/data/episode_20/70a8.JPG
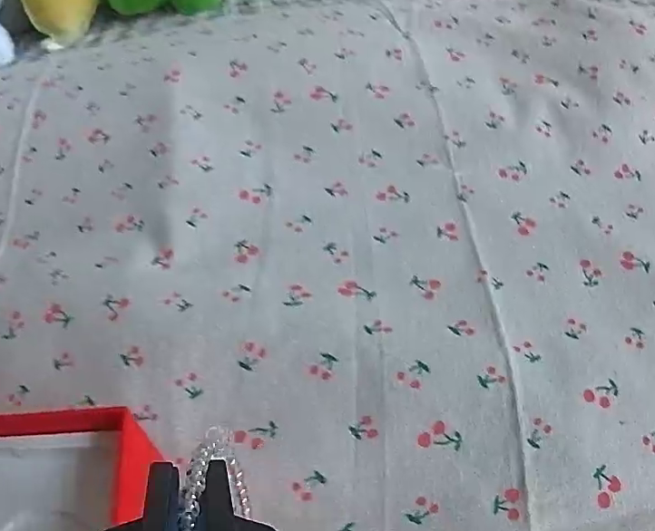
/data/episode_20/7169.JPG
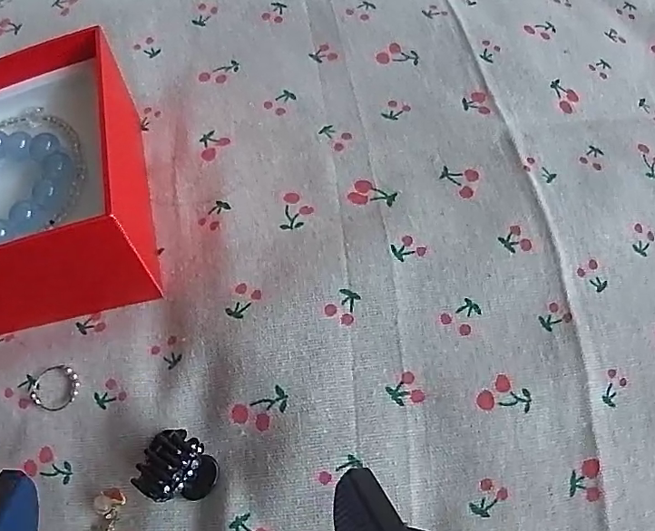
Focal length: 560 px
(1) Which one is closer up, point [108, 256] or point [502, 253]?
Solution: point [108, 256]
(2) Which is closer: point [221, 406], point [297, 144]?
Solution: point [221, 406]
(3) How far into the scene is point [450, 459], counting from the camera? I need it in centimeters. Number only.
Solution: 16.3
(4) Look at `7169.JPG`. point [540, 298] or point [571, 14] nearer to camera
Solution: point [540, 298]
